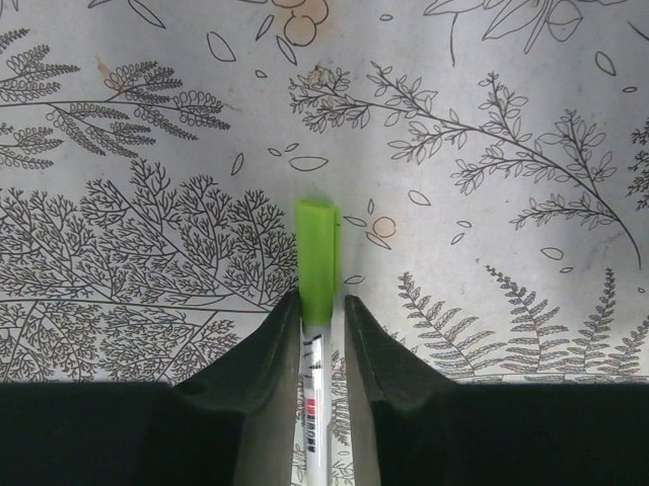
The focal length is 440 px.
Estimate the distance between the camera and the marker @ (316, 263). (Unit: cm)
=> 13.9 cm.
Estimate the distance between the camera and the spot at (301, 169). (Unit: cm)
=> 13.0 cm.
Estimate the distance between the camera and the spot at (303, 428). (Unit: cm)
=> 17.7 cm.
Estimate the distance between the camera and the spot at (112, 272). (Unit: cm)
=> 14.5 cm.
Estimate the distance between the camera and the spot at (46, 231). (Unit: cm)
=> 13.8 cm.
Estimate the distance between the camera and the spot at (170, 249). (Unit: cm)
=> 14.1 cm.
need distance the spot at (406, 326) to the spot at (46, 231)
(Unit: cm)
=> 12.4 cm.
